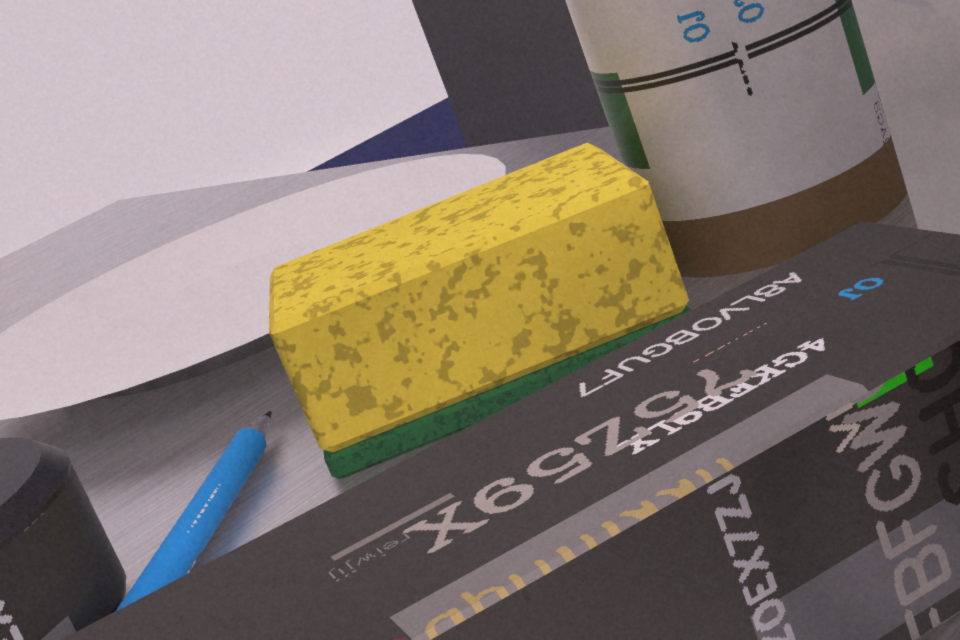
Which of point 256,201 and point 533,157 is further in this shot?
point 256,201

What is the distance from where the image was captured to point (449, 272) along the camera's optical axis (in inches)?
12.31

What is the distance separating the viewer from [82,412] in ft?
1.48

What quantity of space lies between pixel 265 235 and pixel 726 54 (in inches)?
10.47

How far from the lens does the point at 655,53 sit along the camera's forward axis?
13.32 inches

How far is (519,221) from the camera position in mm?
316

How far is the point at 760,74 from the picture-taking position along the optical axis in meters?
0.34

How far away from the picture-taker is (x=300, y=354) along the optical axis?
313 millimetres

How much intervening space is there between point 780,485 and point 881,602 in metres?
0.02

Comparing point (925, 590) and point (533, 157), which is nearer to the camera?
point (925, 590)

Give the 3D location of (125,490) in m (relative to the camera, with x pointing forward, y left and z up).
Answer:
(0.368, 0.087, -0.042)

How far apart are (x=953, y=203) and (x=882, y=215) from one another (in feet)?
0.25

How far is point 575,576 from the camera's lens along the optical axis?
172 mm

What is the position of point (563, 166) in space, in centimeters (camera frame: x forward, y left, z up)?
(35.0, -1.9, 3.6)

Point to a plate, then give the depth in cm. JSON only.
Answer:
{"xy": [204, 290], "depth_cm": 53.1}

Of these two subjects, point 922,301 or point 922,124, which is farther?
point 922,124

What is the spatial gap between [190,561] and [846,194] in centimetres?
16.8

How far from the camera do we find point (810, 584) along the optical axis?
0.18 metres
